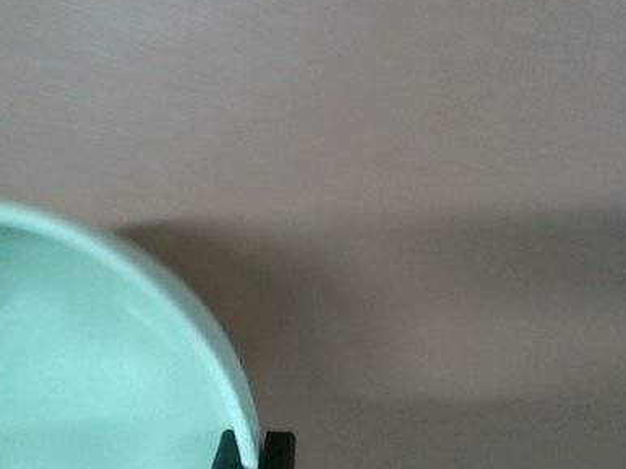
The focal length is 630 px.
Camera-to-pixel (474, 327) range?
0.202 m.
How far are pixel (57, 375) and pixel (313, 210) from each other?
0.097 m.
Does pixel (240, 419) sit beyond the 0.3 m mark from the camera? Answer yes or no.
No.
